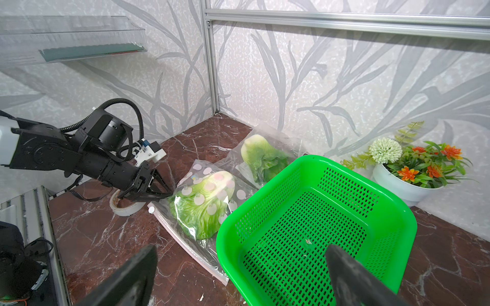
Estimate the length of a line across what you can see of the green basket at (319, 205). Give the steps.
Physical size ≈ 37.8 cm
Edges: (219, 230), (416, 230)
Size in the image = 416 - 219 = 197 px
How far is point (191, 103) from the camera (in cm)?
84.3
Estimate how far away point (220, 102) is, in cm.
92.7
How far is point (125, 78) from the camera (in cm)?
61.2
